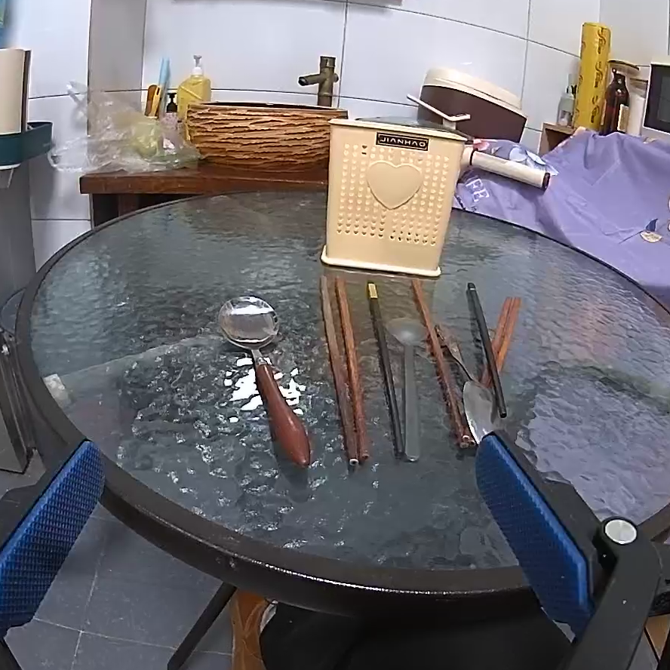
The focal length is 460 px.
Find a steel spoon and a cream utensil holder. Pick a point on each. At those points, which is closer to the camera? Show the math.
Steel spoon: at (248, 322), depth ≈ 34.2 cm
Cream utensil holder: at (391, 192), depth ≈ 45.9 cm
Compare the depths: 34.2 < 45.9
Closer to the camera: steel spoon
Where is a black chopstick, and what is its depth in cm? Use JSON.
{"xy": [474, 302], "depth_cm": 43.5}
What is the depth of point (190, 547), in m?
0.190
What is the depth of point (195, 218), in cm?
64.3
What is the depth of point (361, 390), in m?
0.302
